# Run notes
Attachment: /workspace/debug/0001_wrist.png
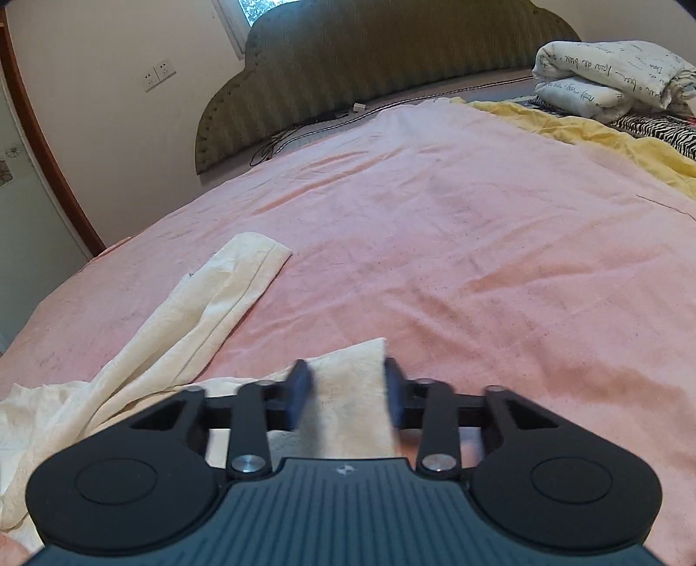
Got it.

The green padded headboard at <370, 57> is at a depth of 1.082m.
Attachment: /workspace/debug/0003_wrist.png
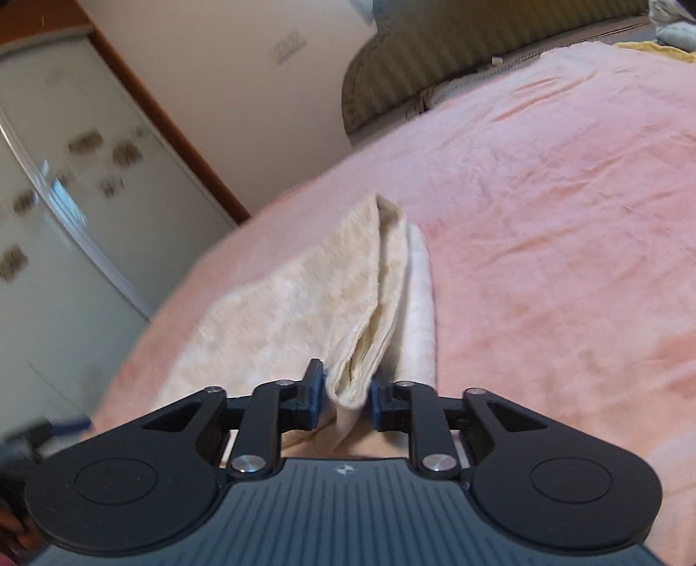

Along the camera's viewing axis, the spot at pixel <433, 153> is 0.424m out.
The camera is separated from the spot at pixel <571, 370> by 0.120m.
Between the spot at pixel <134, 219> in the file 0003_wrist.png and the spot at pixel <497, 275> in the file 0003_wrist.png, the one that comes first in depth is the spot at pixel <497, 275> in the file 0003_wrist.png.
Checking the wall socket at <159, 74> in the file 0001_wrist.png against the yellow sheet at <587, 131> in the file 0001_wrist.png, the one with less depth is the yellow sheet.
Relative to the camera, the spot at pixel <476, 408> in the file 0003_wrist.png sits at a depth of 0.079m.
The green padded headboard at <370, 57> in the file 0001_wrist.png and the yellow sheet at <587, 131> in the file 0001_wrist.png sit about 1.113m from each other.
